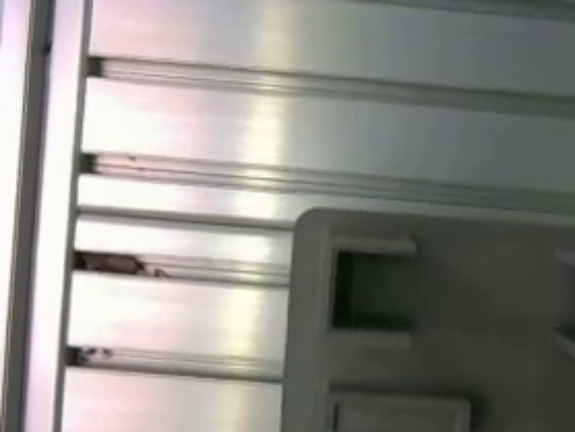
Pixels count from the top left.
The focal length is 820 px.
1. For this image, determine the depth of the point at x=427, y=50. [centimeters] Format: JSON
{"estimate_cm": 33.1}
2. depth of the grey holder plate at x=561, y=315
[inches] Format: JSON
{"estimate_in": 12.6}
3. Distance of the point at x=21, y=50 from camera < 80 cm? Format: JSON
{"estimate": true}
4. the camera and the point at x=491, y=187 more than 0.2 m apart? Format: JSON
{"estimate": true}
